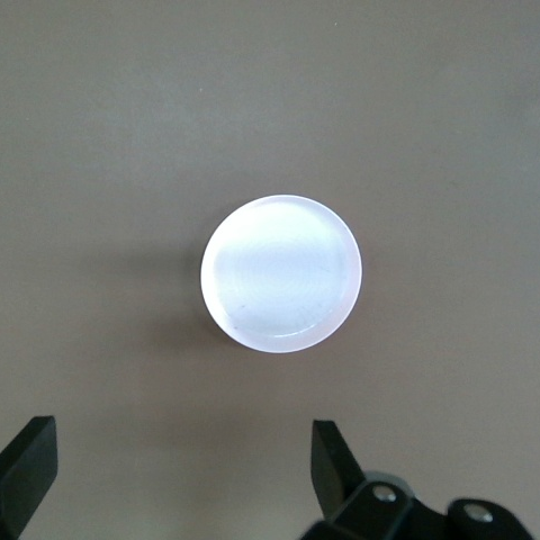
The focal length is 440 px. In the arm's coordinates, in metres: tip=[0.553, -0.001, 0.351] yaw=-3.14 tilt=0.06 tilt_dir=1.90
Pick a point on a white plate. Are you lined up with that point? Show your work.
White plate: at (282, 259)
Spot straight below the gripper: (198, 275)
Error right in the picture ≈ 0.099 m
Error up in the picture ≈ 0.014 m
Picture right, in the arm's axes = (cos(yaw), sin(yaw)) = (cos(-3.14), sin(-3.14)) = (-1.000, -0.002)
Picture up, in the arm's axes = (-sin(yaw), cos(yaw)) = (0.002, -1.000)
Move = error right * picture right + error up * picture up = 0.099 * (-1.000, -0.002) + 0.014 * (0.002, -1.000) = (-0.099, -0.014) m
Target = tip + move = (0.553, -0.001) + (-0.099, -0.014) = (0.454, -0.015) m
Length of the move = sqrt((-0.099)^2 + (-0.014)^2) = 0.100 m
Lined up (within 0.02 m)? 0.100 >= 0.02, so no
